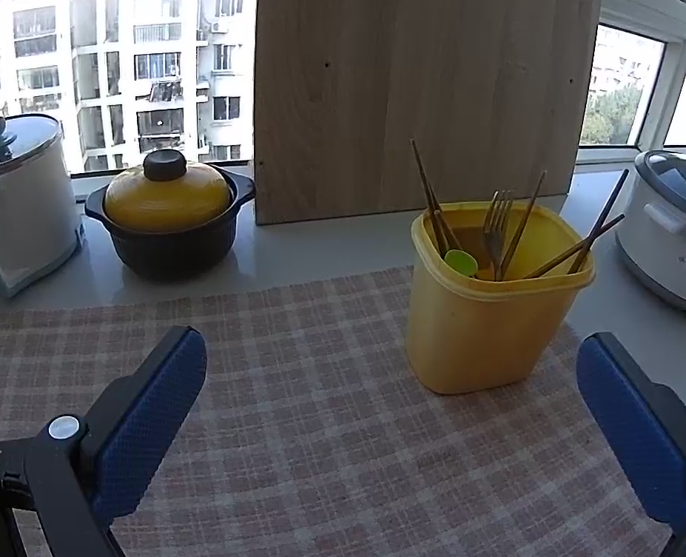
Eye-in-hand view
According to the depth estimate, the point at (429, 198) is 370 millimeters from the camera.
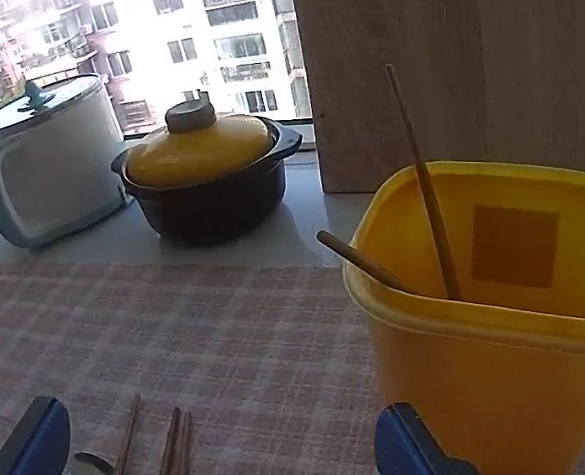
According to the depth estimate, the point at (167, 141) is 477 millimeters from the camera.
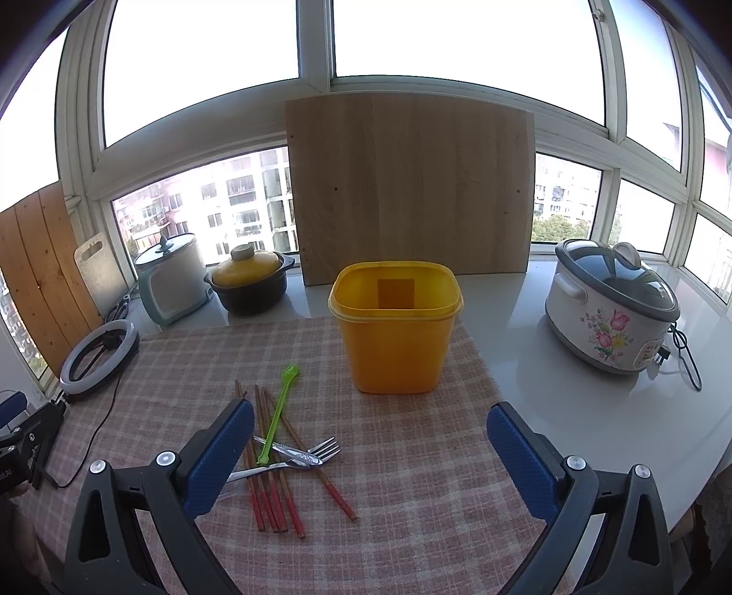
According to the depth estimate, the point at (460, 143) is 481 millimeters from the camera.
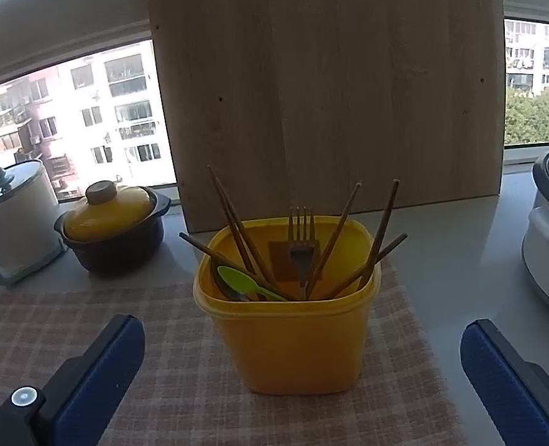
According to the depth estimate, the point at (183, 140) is 553 millimeters from the camera.
